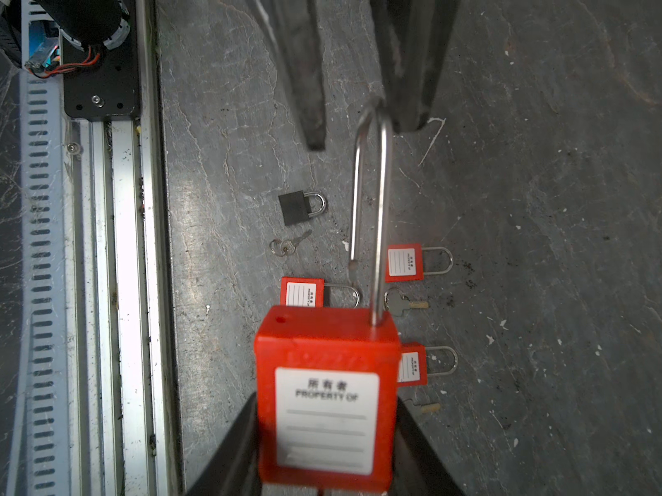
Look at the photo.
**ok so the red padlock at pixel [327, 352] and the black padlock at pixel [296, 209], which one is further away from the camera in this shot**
black padlock

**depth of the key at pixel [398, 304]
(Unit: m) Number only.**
0.318

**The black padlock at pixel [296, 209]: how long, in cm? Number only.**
5.3

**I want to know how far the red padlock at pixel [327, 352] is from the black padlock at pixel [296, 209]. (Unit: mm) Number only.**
245

